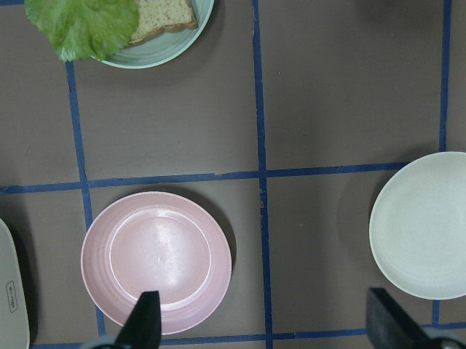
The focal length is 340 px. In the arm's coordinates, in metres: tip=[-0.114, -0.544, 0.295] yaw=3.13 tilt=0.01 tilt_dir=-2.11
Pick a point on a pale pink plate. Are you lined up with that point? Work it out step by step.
Pale pink plate: pixel (156, 262)
Going straight down, the gripper lands at: (244, 194)
Offset right in the image: about -0.126 m
Offset up in the image: about -0.094 m
Image right, in the arm's axes = (cos(yaw), sin(yaw)) = (cos(3.13), sin(3.13)) = (-1.000, 0.012)
Image up, in the arm's axes = (-sin(yaw), cos(yaw)) = (-0.012, -1.000)
Move = offset right * image right + offset up * image up = -0.126 * (-1.000, 0.012) + (-0.094) * (-0.012, -1.000) = (0.127, 0.092) m
Goal = tip + move = (-0.114, -0.544) + (0.127, 0.092) = (0.013, -0.452) m
Distance to move = sqrt(0.127^2 + 0.092^2) = 0.157 m
Lined up (within 0.02 m)? 0.157 >= 0.02, so no
